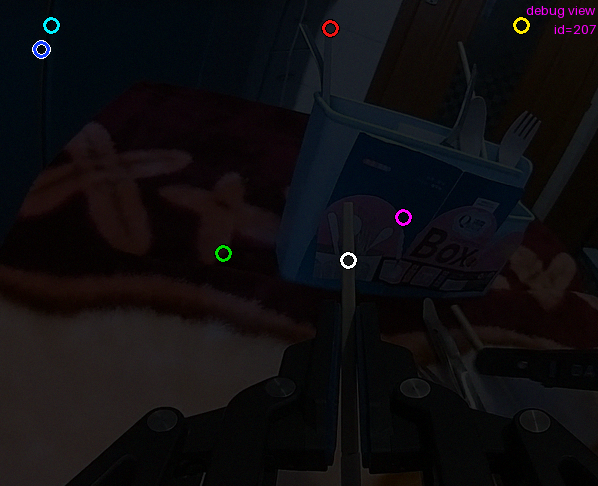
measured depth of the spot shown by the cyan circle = 0.43 m
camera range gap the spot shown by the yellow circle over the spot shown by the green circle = 0.85 m
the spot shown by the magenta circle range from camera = 0.22 m
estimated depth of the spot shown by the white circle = 0.14 m
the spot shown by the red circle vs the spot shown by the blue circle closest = The spot shown by the blue circle
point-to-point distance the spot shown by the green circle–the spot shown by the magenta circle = 0.13 m
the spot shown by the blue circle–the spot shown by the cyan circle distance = 0.04 m
